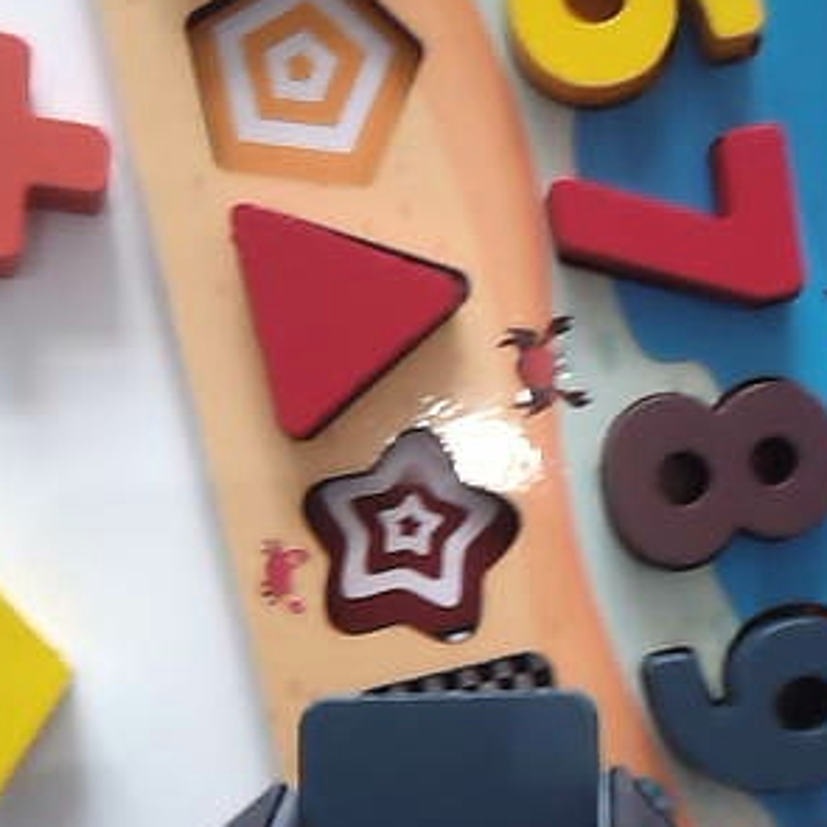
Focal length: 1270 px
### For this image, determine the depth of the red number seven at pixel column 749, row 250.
I'd estimate 19.8 centimetres.

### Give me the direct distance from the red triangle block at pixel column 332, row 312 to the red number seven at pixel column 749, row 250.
Roughly 6.5 centimetres in a straight line.

